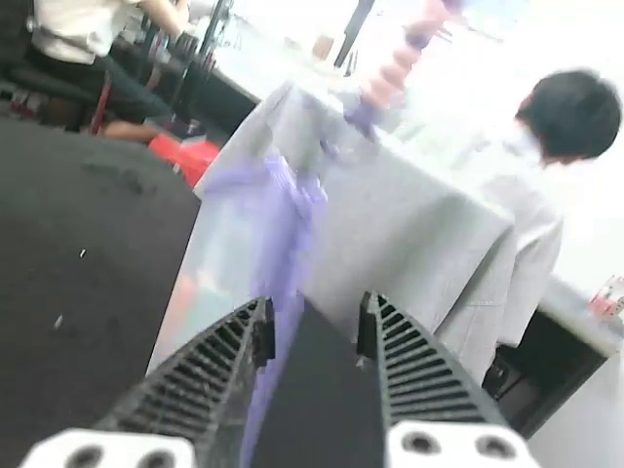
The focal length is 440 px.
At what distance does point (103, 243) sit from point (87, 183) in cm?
12.4

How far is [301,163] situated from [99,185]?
0.283 meters

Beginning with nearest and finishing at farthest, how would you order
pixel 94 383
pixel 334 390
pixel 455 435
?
pixel 455 435 < pixel 94 383 < pixel 334 390

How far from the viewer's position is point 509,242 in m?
0.573

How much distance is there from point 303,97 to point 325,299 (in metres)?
0.301

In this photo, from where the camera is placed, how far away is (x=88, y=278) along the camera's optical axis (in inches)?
16.18

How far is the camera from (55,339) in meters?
0.339

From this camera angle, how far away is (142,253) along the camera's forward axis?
0.481m

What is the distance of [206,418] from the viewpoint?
87 millimetres

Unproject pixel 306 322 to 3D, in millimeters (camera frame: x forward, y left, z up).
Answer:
(529, 0, -111)

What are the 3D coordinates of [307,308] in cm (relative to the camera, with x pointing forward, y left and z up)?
(56.0, -0.2, -10.1)

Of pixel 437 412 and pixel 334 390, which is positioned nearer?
pixel 437 412

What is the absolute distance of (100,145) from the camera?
2.164 ft

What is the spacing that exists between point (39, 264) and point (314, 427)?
0.285 m

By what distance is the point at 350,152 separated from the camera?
2.090 ft

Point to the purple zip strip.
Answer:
(284, 223)

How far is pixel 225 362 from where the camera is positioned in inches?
3.99

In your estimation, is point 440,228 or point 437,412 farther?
point 440,228
